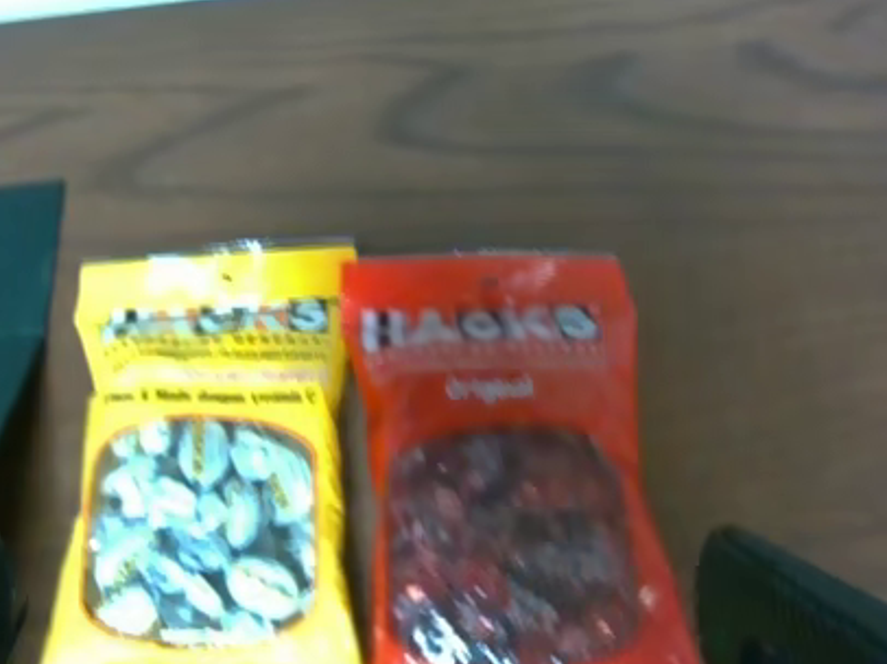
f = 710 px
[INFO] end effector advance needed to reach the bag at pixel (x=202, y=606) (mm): 103
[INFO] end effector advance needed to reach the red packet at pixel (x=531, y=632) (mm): 91
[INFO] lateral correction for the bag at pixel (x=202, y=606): left
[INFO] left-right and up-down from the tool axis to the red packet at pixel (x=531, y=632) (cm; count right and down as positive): +5.9, +10.8
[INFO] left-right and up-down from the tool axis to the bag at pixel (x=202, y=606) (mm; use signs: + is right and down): -47, +111
